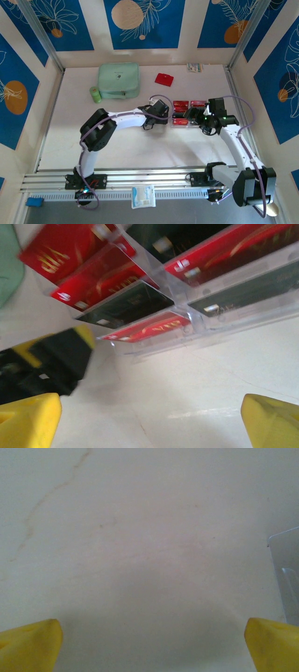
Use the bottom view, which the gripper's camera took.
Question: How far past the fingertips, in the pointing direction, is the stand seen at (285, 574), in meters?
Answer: 0.036 metres

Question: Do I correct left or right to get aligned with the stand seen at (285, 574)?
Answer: right

